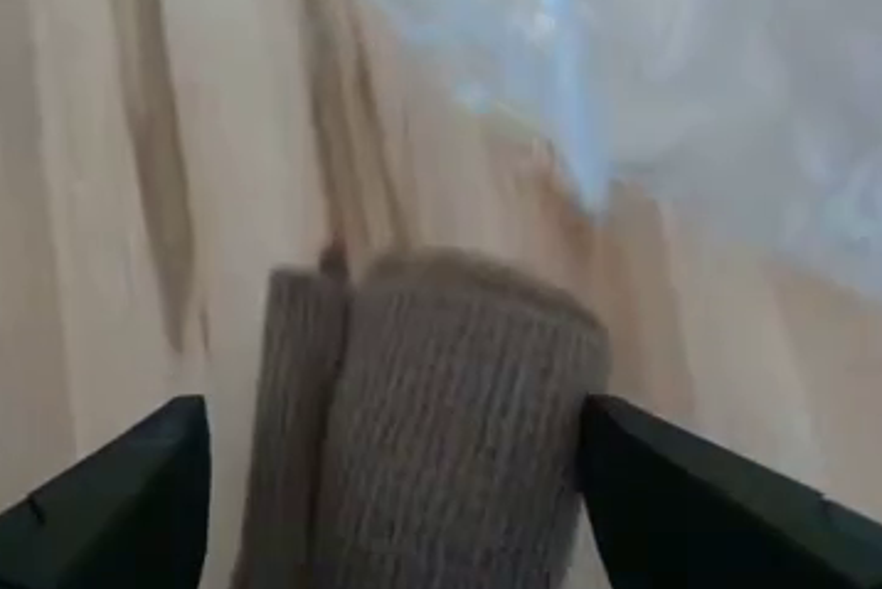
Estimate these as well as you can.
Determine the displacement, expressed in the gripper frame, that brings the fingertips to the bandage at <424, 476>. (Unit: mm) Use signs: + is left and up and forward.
[-2, -4, -3]

